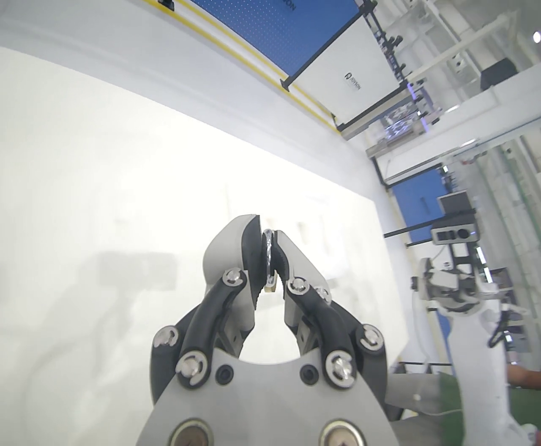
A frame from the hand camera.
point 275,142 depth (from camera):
2.02 m
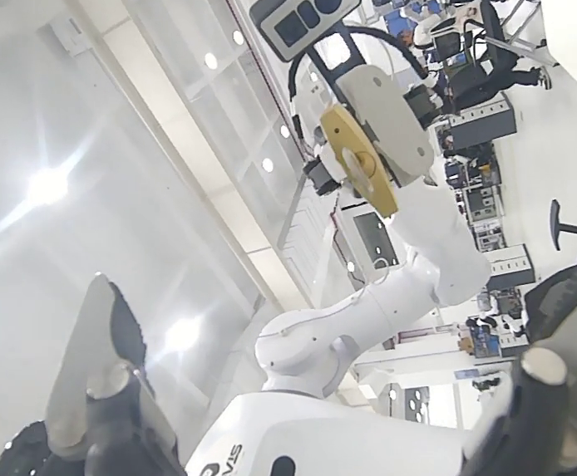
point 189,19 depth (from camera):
4.68 m
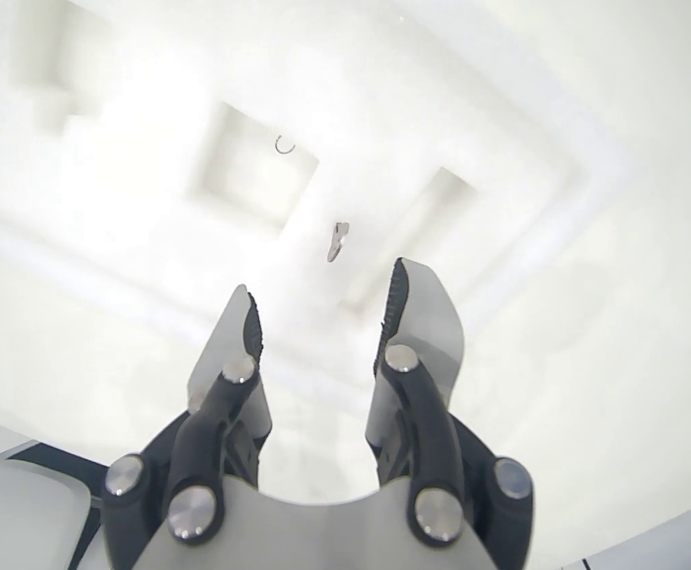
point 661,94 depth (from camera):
0.15 m
